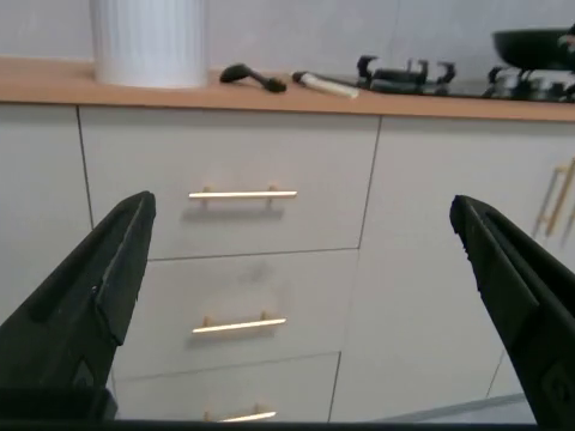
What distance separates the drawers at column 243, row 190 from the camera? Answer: 578 millimetres.
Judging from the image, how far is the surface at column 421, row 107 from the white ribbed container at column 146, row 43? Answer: 403 millimetres.
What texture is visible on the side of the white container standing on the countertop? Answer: Vertical ribs
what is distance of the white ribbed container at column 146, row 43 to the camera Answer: 500 millimetres.
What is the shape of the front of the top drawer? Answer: The front of the top drawer is rectangular.
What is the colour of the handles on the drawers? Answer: Gold
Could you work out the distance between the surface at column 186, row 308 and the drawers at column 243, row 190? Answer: 224 millimetres.
